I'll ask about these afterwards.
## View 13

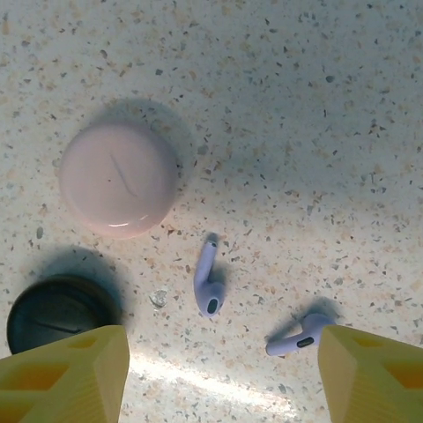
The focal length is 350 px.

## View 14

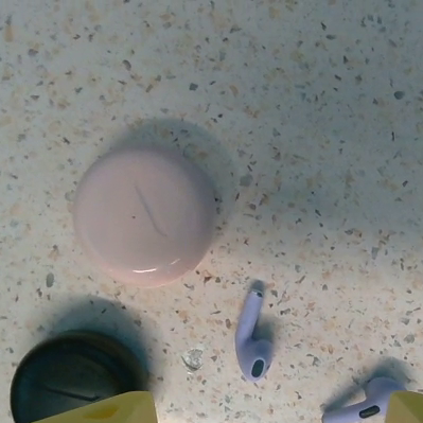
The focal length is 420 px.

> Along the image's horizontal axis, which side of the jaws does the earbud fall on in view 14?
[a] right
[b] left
[a] right
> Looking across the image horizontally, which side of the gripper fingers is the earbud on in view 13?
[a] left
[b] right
[b] right
